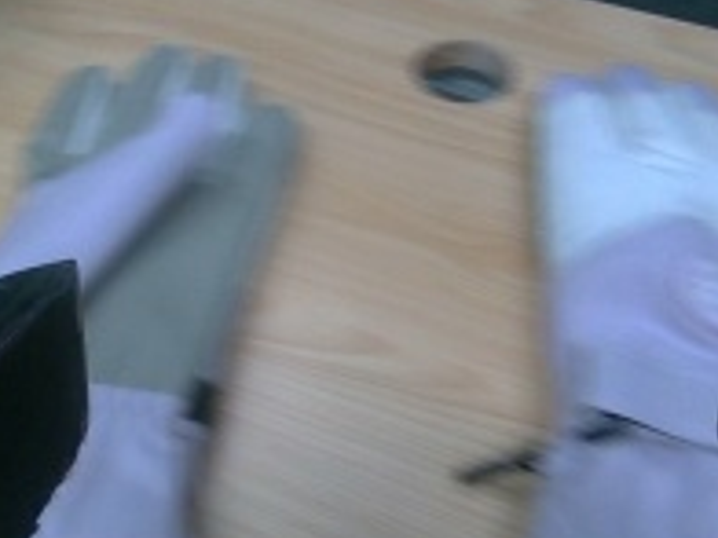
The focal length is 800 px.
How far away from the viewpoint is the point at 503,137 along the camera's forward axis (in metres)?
0.371

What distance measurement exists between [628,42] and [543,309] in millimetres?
182

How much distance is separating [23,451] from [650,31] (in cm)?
41.7

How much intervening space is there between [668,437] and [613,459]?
18 millimetres

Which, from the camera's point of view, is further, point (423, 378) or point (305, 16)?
point (305, 16)

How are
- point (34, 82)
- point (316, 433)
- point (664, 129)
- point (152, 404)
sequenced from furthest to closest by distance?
point (34, 82) > point (664, 129) > point (316, 433) > point (152, 404)

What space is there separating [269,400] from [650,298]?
13.6cm

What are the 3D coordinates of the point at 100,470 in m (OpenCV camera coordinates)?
(-0.078, 0.061, 0.237)

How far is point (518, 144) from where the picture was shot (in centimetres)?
36.9

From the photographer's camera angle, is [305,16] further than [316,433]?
Yes

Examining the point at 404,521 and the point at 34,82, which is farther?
the point at 34,82

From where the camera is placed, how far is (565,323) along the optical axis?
0.276m

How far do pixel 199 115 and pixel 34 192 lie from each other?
0.070 meters

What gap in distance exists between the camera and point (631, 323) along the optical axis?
26.6 centimetres

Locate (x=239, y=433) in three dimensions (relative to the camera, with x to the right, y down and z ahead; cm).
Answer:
(-4.2, 5.8, 27.7)

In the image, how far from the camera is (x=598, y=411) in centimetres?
24.8

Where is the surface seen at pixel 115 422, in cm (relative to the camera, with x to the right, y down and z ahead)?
(-7.7, 4.9, 24.8)

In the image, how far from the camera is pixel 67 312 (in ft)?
0.277

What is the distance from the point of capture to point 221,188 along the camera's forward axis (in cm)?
32.5

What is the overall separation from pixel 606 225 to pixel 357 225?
0.101m

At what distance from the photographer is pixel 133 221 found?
0.292 meters

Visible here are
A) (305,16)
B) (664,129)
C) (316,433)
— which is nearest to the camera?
(316,433)

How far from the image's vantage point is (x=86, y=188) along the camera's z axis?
11.38 inches
